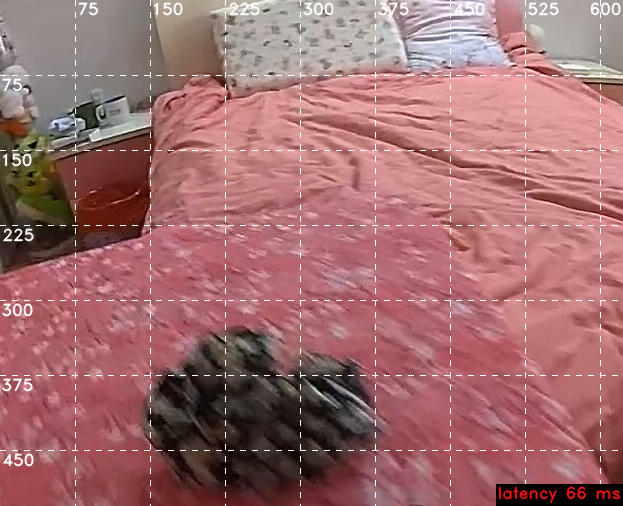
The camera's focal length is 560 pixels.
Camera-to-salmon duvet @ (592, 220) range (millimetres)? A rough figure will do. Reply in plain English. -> From the look of it, the salmon duvet @ (592, 220) is 915 mm from the camera.
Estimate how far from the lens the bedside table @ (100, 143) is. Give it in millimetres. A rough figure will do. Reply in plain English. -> The camera sees the bedside table @ (100, 143) at a depth of 1883 mm.
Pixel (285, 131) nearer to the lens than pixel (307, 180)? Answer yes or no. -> No
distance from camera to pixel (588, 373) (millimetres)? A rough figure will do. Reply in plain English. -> Pixel (588, 373) sits 571 mm from the camera.
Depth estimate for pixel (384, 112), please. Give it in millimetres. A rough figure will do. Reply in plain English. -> The z-distance from the camera to pixel (384, 112) is 1587 mm.
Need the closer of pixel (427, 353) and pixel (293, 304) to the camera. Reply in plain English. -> Comparing pixel (427, 353) and pixel (293, 304), the smaller distance from the camera belongs to pixel (427, 353).
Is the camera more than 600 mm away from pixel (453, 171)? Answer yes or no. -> Yes
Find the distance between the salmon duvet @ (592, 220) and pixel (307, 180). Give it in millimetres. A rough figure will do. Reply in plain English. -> The direct distance between the salmon duvet @ (592, 220) and pixel (307, 180) works out to 552 mm.
